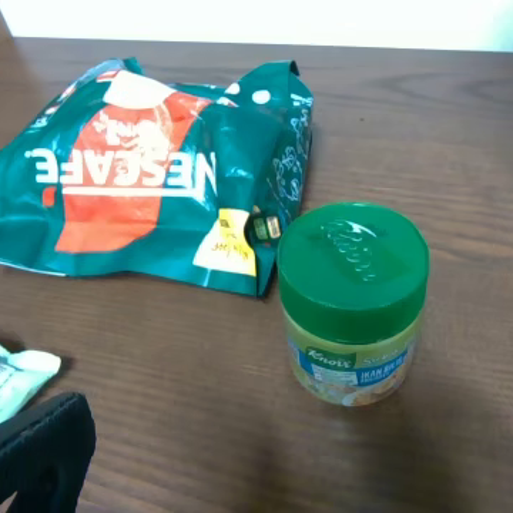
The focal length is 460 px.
Operator: Reading across the image the way English is read, which one comes earlier, the green packet seen at (144, 184) or the green-lidded jar?
Robot: the green packet
Operator: If the green-lidded jar were knocked straight sideways toward the farther of the photo's left and right edges, which edge would it head for, left or right?
Robot: left
Operator: If you need the longer item, which of the green packet seen at (144, 184) or the green-lidded jar should you not choose?
Robot: the green-lidded jar
Operator: If the left arm grips the green-lidded jar across its width and the right arm grips the green packet seen at (144, 184) the same way, which arm's gripper is open narrower, left arm or right arm?
Robot: left arm
Operator: Would the camera flash's light be stronger by the time it reached the green-lidded jar than at the green packet seen at (144, 184)?
Robot: yes
